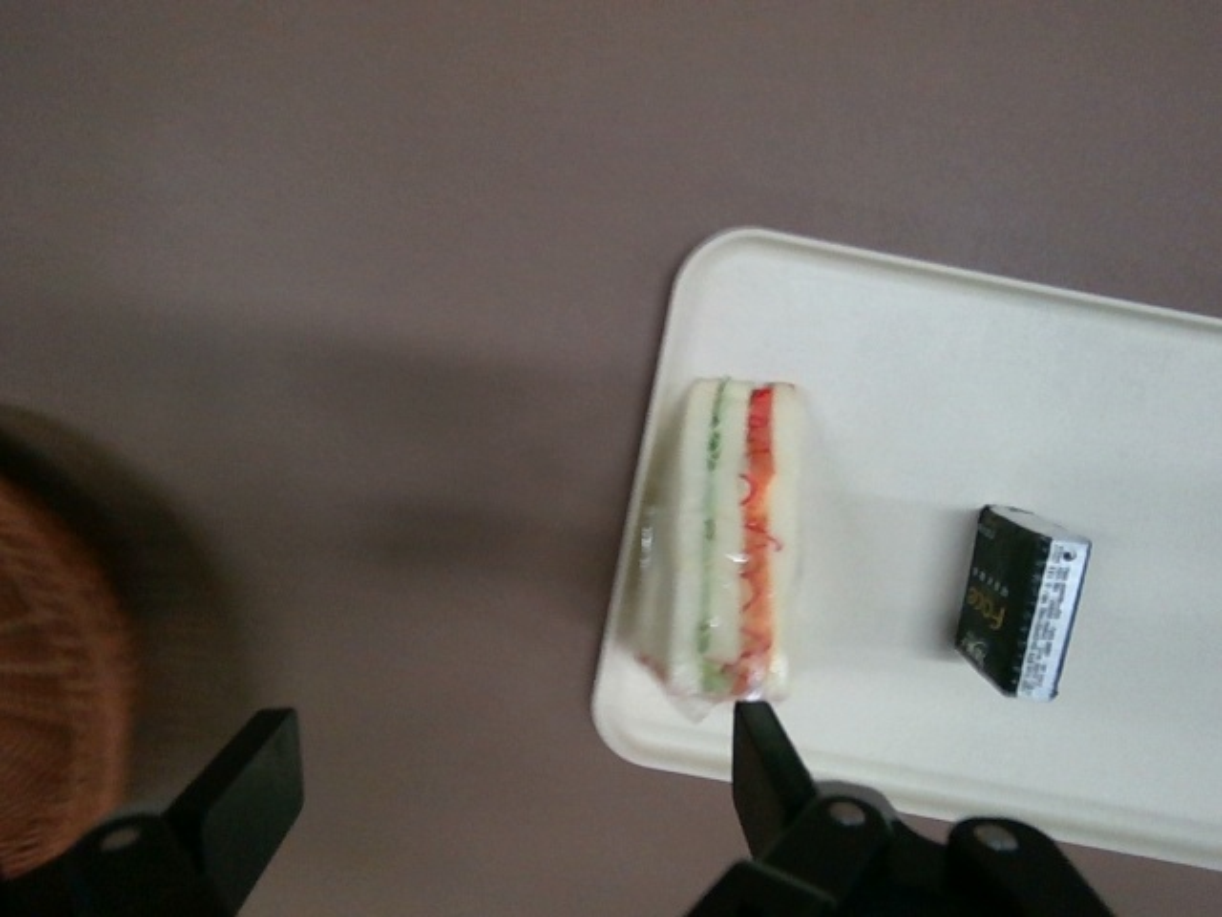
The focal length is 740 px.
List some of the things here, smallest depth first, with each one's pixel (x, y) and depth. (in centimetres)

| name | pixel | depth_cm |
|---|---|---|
| wrapped sandwich | [720, 533] | 29.6 |
| small black box | [1026, 574] | 31.2 |
| brown wicker basket | [67, 669] | 32.5 |
| white tray | [934, 394] | 34.8 |

